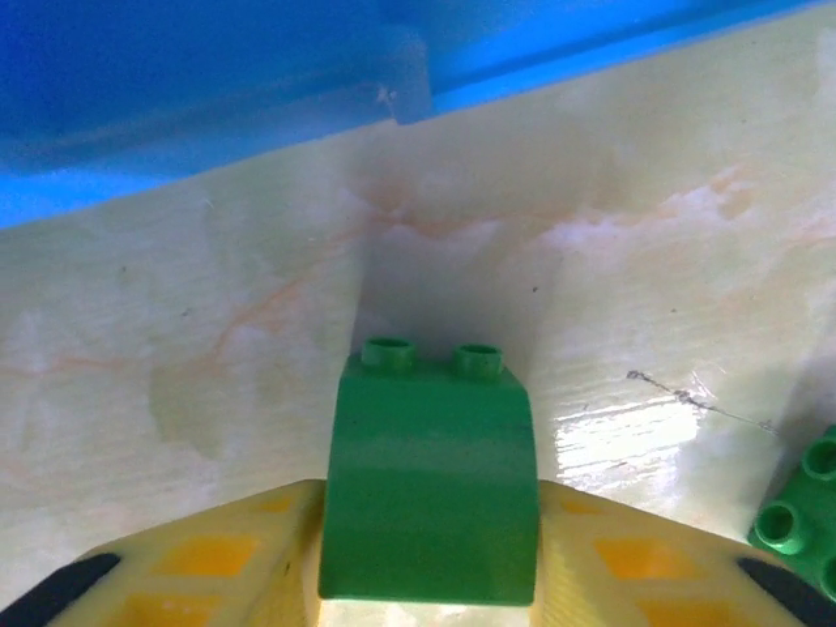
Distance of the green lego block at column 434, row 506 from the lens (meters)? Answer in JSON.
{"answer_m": 0.078}
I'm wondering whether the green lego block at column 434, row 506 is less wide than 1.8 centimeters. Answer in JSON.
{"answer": false}
